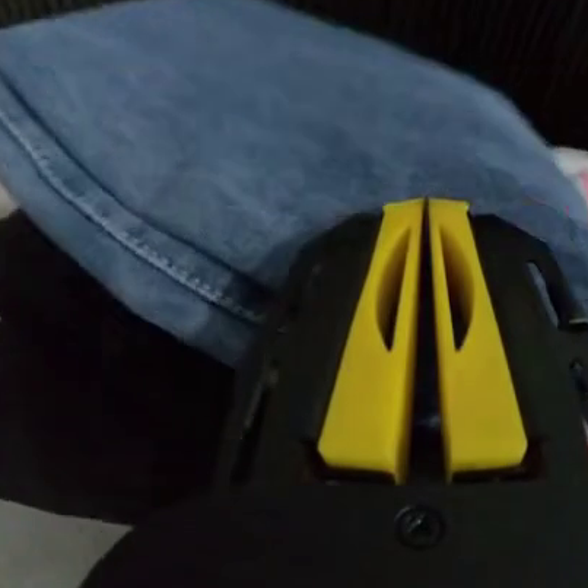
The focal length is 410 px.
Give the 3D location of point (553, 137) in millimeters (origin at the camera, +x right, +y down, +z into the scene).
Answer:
(591, -358, 762)

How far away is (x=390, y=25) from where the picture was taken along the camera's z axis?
574 mm

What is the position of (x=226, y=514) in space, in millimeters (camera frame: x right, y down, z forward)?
(-12, 32, 58)

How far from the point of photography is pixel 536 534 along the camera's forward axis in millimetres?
43

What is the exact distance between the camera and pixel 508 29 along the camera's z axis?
549 millimetres

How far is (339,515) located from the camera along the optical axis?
0.177ft

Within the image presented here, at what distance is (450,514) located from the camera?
4.9 centimetres

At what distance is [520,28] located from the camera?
54.1cm

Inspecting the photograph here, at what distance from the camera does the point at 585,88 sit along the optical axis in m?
0.633

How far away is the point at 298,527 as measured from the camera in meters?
0.054

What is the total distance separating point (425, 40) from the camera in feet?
1.940

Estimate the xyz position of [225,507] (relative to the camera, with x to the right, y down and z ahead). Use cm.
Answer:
(-1.2, 3.1, 5.9)
